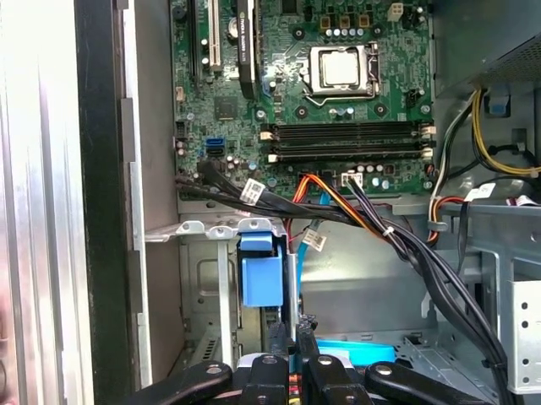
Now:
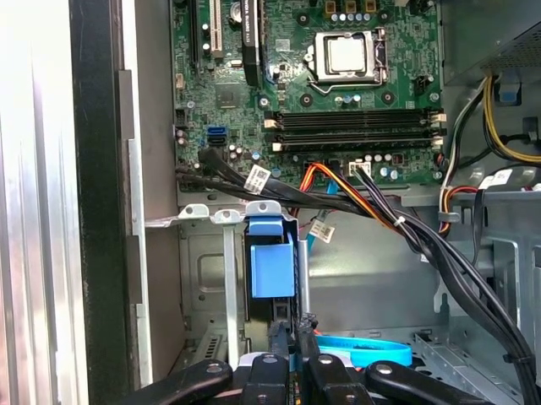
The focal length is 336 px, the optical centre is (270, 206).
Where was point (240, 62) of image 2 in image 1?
[237, 76]
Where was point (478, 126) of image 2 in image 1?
[468, 137]
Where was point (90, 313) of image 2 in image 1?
[95, 321]
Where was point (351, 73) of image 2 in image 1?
[344, 86]
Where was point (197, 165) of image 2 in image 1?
[196, 175]
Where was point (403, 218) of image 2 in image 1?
[392, 229]
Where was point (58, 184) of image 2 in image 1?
[64, 191]
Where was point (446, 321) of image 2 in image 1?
[436, 325]
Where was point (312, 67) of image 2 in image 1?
[307, 81]
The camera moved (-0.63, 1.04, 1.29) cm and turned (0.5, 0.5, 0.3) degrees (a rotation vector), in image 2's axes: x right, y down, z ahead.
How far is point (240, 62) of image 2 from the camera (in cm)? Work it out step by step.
Match in image 1: (237, 76)
Lens distortion: small
Without the rotation = (237, 76) rotated by (-0.5, -0.5, -0.3) degrees = (233, 79)
Shift in y = 79 - 62 = 17 px
Pixels from centre = 79 - 206 = -127 px
Depth = (focal length * move down - pixels from centre * move ahead) / shift = (336 * 1.04 - (-127) * 1.29) / 17 = (349.44 - (-163.83)) / 17 = 513.27 / 17 = 30.2 cm
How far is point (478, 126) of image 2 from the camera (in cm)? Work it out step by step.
Match in image 1: (468, 137)
Lens distortion: small
Without the rotation = (468, 137) rotated by (-0.5, -0.5, -0.3) degrees = (463, 139)
Shift in x = 463 - 478 = -15 px
Pixels from centre = 463 - 270 = 193 px
Depth = (focal length * move right - pixels from centre * move ahead) / shift = (336 * (-0.63) - 193 * 1.29) / (-15) = (-211.68 - 248.97) / (-15) = -460.65 / (-15) = 30.7 cm
